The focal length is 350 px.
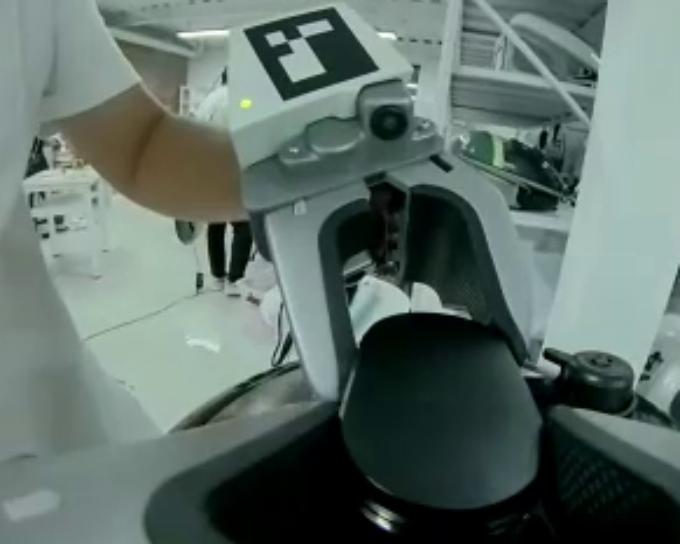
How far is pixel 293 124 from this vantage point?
0.162 metres

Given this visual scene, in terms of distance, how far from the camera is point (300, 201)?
0.538 feet

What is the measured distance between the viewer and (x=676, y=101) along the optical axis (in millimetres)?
528

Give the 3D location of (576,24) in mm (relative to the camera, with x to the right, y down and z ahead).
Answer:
(990, -1131, 1115)

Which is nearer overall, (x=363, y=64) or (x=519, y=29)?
(x=363, y=64)

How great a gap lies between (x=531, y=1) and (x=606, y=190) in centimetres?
98.1

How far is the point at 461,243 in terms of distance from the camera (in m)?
0.164

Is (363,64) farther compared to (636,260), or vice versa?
(636,260)

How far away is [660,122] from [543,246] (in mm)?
606

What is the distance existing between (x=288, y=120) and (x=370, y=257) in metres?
0.096

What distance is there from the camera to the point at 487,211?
0.503 ft

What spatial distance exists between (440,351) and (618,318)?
0.955m

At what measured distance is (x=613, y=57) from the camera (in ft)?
2.062

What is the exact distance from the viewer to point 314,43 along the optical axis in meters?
0.164

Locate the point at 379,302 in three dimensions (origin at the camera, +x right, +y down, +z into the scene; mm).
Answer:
(131, 103, 1199)

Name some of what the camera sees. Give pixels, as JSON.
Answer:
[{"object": "handle", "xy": [438, 405]}]

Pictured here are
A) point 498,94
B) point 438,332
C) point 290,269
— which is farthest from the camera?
point 498,94

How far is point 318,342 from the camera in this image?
134mm
